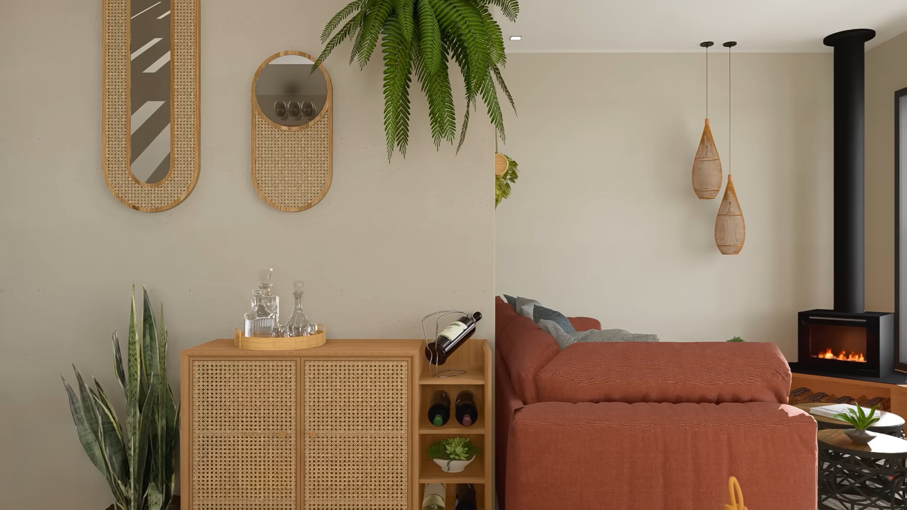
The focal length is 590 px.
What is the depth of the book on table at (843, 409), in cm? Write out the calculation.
Opposite edges: (811, 414), (869, 408)
Real size ≈ 28.3 cm
Size in pixels = √((869 − 811)² + (414 − 408)²) = 58 px
Distance = focal length × real size ÷ size in pixels = 590 × 28.3 ÷ 58 = 287.9 cm
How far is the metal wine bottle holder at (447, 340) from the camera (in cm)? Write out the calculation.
Opposite edges: (450, 310), (450, 377)
Real size ≈ 26.5 cm
Size in pixels = 377 − 310 = 67 px
Distance = focal length × real size ÷ size in pixels = 590 × 26.5 ÷ 67 = 233.4 cm
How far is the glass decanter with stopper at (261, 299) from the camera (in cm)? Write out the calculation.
Opposite edges: (262, 268), (261, 337)
Real size ≈ 25.4 cm
Size in pixels = √((262 − 261)² + (337 − 268)²) = 69 px
Distance = focal length × real size ÷ size in pixels = 590 × 25.4 ÷ 69 = 217.2 cm
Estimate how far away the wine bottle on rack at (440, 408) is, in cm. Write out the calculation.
Opposite edges: (439, 390), (437, 426)
Real size ≈ 13.6 cm
Size in pixels = √((439 − 437)² + (426 − 390)²) = 36 px
Distance = focal length × real size ÷ size in pixels = 590 × 13.6 ÷ 36 = 222.9 cm
